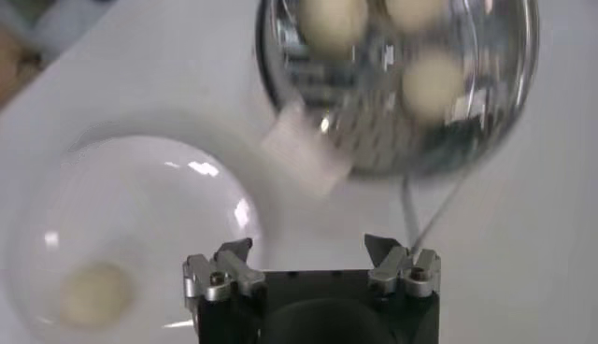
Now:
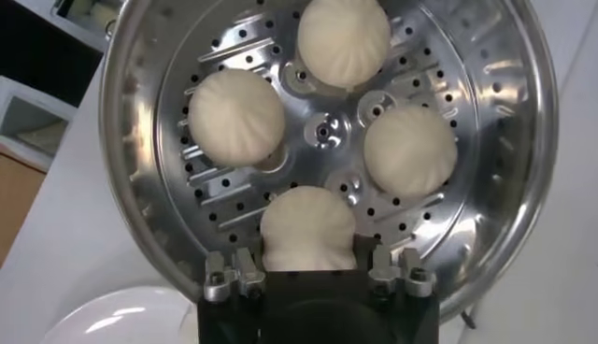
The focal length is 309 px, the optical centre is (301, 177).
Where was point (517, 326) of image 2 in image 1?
[444, 259]
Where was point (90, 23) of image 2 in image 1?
out of view
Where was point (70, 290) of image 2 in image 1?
[97, 127]
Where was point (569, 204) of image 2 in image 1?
[498, 184]
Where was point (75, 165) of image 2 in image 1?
[134, 16]
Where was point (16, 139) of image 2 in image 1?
out of view
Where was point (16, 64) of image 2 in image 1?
out of view
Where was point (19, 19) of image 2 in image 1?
out of view
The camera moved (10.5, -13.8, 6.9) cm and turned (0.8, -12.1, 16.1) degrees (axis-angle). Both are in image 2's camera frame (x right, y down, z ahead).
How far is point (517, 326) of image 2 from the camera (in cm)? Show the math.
Same point in image 1: (444, 259)
Lens distortion: small
Corrected for the turn = (444, 259) rotated by (-0.8, 12.1, -16.1) degrees = (555, 216)
Shift in y = 216 − 326 = -110 px
Pixels from centre = 216 − 177 = 39 px
Depth = (focal length × move down − pixels from centre × move ahead) / shift = (309 × (-13.8) − 39 × 6.9) / (-110) = (-4264.2 − 269.1) / (-110) = -4533.3 / (-110) = 41.2 cm
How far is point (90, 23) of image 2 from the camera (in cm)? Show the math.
Same point in image 1: out of view, so can't triangulate
Estimated depth ≈ 96.5 cm
